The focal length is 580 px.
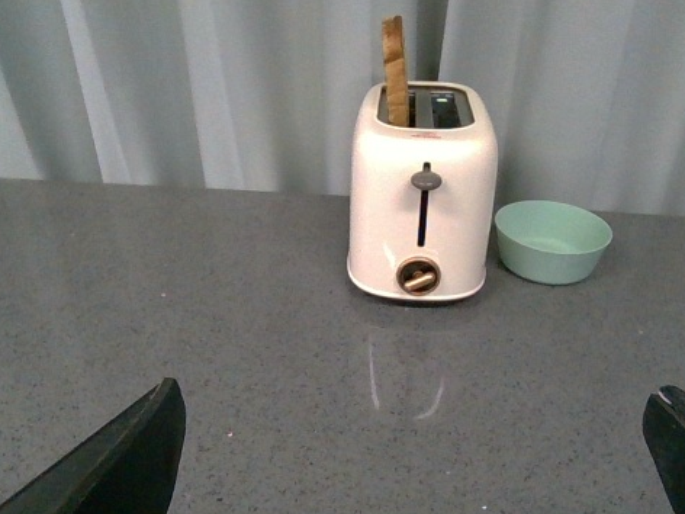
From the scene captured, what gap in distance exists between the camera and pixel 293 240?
681 mm

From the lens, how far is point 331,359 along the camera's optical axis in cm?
48.9

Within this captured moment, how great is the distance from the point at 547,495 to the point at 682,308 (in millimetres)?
296

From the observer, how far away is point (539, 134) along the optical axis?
2.341 ft

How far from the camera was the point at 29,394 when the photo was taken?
0.46 m

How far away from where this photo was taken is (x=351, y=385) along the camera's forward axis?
46.0cm

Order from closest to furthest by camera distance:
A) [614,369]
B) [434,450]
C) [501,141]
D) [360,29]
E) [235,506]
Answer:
[235,506] < [434,450] < [614,369] < [360,29] < [501,141]

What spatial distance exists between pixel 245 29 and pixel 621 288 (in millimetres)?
508

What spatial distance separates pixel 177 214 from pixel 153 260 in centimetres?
12.4

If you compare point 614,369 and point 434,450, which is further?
point 614,369

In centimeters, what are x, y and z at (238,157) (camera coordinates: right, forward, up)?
(-13.6, 76.9, 13.0)

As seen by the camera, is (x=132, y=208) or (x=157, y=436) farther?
(x=132, y=208)

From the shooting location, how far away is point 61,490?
0.07 meters

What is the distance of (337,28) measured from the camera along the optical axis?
2.184 feet

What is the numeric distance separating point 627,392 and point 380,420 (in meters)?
0.20

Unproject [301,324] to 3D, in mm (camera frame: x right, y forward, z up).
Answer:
(-38, 534, -62)

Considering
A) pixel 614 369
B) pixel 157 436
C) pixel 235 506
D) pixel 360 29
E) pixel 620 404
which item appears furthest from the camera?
pixel 360 29

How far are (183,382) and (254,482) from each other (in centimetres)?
12.1

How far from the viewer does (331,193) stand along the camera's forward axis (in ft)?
2.62

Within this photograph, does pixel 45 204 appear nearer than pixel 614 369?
No

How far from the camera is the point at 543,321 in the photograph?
0.54 meters

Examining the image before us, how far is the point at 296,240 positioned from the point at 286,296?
0.12 m

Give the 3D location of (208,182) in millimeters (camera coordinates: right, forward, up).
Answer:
(-185, 810, 103)
